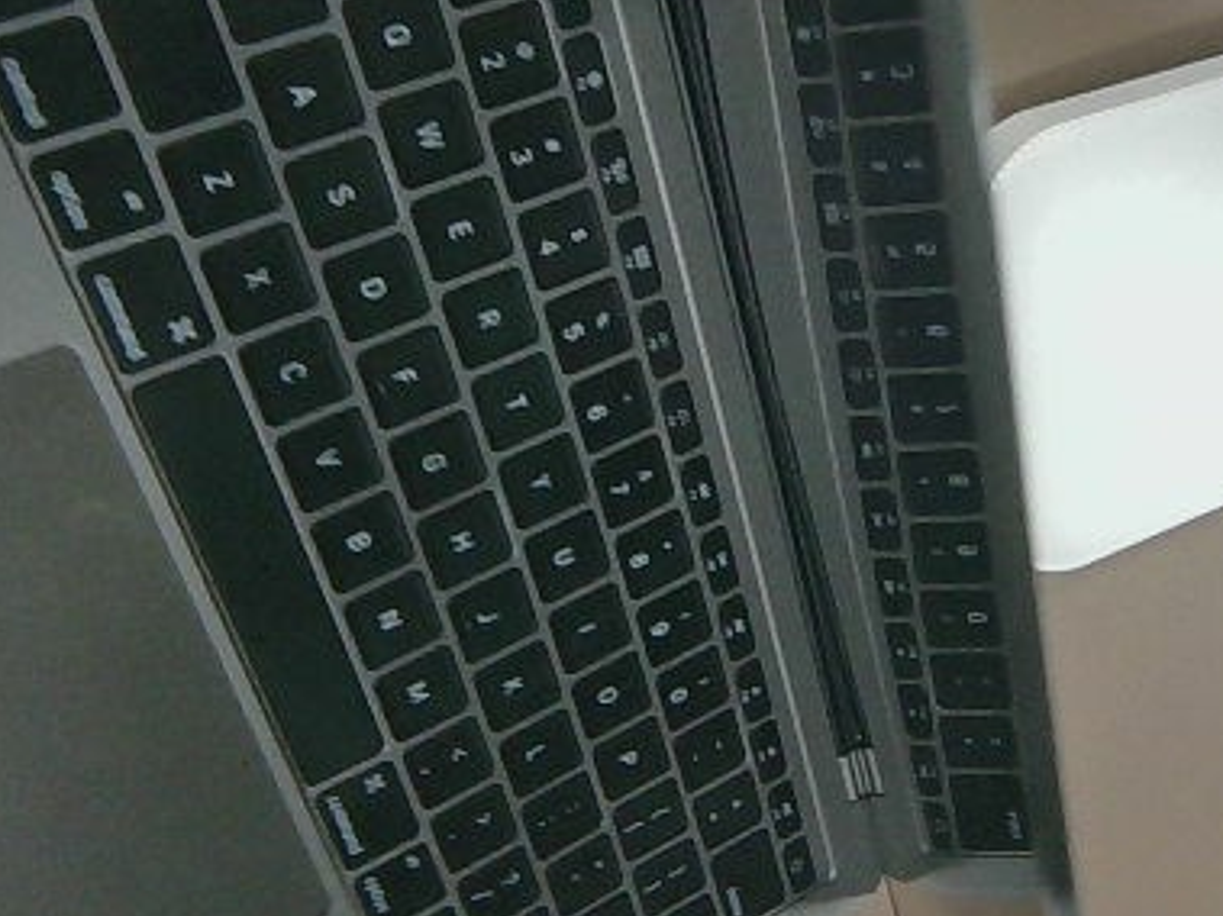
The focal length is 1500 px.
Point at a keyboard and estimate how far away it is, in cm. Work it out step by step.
Pixel: (301, 69)
Endpoints: (172, 497), (678, 343)
Size in the image = sqrt((678 - 172)**2 + (497 - 343)**2) = 529 px
Actual size ~ 10.1 cm
Distance from the camera = focal length * actual size / size in the image = 1500 * 10.1 / 529 = 28.6 cm
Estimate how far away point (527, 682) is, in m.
0.32
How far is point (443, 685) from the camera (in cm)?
31.1
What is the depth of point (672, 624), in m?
0.34
